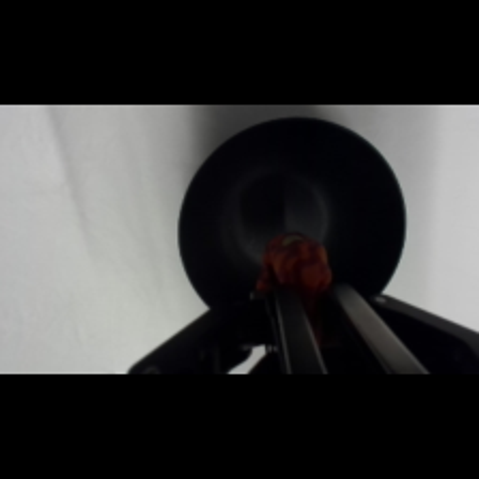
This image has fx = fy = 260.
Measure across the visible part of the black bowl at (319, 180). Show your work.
True size ~ 17.2 cm
Edge pixels: (183, 216), (402, 203)
Size in pixels = sqrt((402 - 183)**2 + (216 - 203)**2) = 219 px
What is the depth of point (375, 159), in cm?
19.6
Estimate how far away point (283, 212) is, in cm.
25.4
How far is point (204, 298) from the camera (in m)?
0.21
